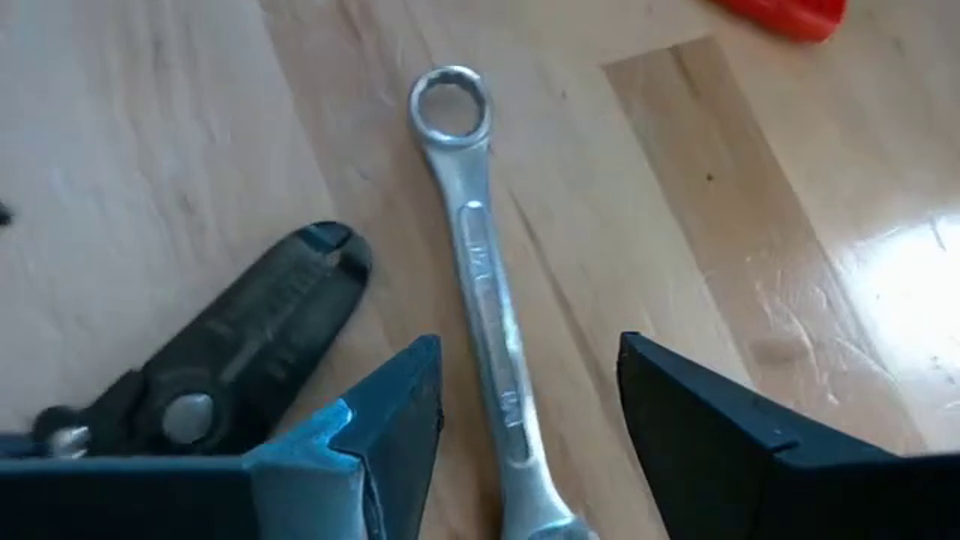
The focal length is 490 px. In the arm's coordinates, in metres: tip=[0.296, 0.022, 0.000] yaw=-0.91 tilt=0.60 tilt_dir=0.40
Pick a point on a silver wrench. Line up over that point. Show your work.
Silver wrench: pixel (479, 257)
Spot straight below the gripper: (526, 356)
Offset right in the image: about -0.012 m
Offset up in the image: about 0.024 m
Image right, in the arm's axes = (cos(yaw), sin(yaw)) = (cos(-0.91), sin(-0.91)) = (0.614, -0.790)
Image up, in the arm's axes = (-sin(yaw), cos(yaw)) = (0.790, 0.614)
Move = offset right * image right + offset up * image up = -0.012 * (0.614, -0.790) + 0.024 * (0.790, 0.614) = (0.012, 0.024) m
Target = tip + move = (0.296, 0.022) + (0.012, 0.024) = (0.308, 0.046) m
Distance to move = sqrt(0.012^2 + 0.024^2) = 0.027 m
Lined up before the move (within 0.02 m)? 0.027 >= 0.02, so no
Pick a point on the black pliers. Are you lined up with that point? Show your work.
Black pliers: pixel (225, 368)
Spot straight below the gripper: (526, 356)
Offset right in the image: about -0.066 m
Offset up in the image: about -0.003 m
Image right, in the arm's axes = (cos(yaw), sin(yaw)) = (cos(-0.91), sin(-0.91)) = (0.614, -0.790)
Image up, in the arm's axes = (-sin(yaw), cos(yaw)) = (0.790, 0.614)
Move = offset right * image right + offset up * image up = -0.066 * (0.614, -0.790) + (-0.003) * (0.790, 0.614) = (-0.043, 0.050) m
Target = tip + move = (0.296, 0.022) + (-0.043, 0.050) = (0.253, 0.072) m
Distance to move = sqrt((-0.043)^2 + 0.050^2) = 0.066 m
Lined up (within 0.02 m)? 0.066 >= 0.02, so no
